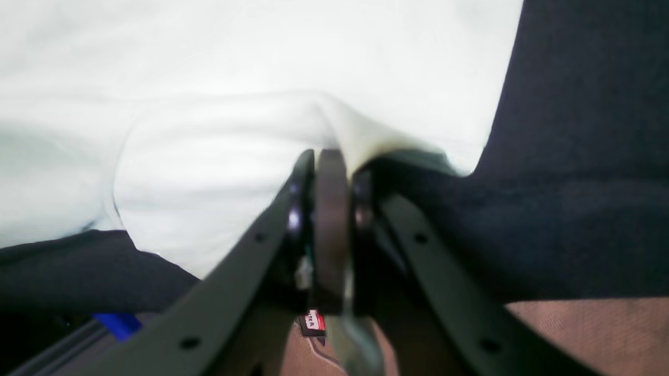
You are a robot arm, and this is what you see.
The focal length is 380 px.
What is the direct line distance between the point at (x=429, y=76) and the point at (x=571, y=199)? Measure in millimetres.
Around 85mm, point to point.
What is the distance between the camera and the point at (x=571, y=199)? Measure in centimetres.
It's about 17.2cm away.
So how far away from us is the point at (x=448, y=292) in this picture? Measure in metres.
Looks like 0.068m.
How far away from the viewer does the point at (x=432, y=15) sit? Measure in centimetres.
Looks like 16.9cm.
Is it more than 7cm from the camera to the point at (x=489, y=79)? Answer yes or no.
yes
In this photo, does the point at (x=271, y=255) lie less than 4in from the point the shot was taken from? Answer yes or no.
yes
